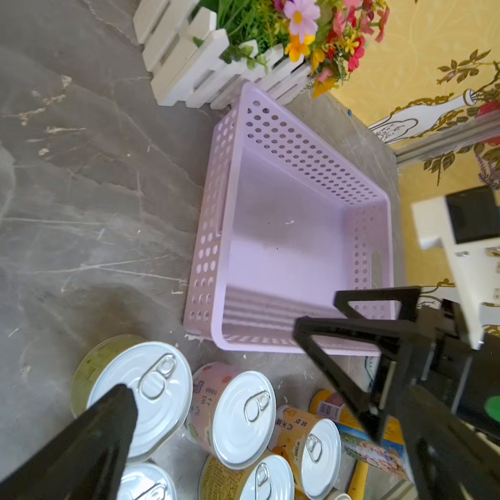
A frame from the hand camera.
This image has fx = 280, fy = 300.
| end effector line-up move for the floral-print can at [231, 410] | 28 mm to the left, then 154 mm down. |
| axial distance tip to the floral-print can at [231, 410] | 99 mm. |
